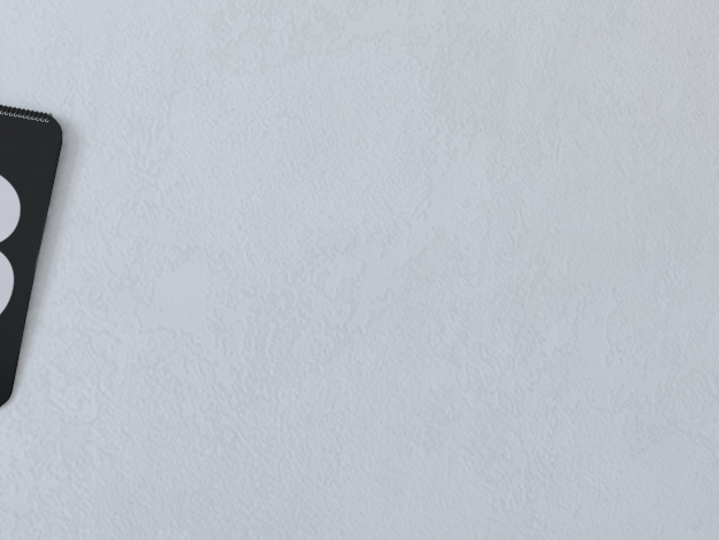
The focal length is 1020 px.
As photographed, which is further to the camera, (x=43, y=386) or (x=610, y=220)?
(x=610, y=220)

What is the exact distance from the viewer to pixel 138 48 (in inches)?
43.5

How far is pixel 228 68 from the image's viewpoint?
112 centimetres

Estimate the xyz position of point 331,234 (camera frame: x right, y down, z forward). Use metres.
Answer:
(-0.03, -0.04, 1.10)

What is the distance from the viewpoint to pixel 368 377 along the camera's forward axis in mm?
1084

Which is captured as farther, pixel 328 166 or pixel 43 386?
pixel 328 166

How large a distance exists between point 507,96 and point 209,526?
0.57 metres

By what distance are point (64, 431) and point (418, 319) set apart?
0.37 metres

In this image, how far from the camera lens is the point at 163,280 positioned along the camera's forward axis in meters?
1.07

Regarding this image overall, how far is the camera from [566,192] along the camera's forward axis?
3.76 ft

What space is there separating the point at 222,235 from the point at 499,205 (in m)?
0.31

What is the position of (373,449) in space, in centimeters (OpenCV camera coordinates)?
(1, 19, 107)

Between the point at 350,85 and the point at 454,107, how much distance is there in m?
0.12

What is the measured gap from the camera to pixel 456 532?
3.51ft

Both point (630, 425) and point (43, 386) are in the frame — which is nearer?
point (43, 386)

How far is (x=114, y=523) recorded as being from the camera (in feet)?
3.38

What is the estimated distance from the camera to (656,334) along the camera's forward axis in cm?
113

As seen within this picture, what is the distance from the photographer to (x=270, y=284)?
109 cm

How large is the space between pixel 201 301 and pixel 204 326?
3 cm

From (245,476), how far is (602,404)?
15.5 inches

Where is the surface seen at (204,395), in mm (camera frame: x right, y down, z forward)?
(-157, 128, 1059)
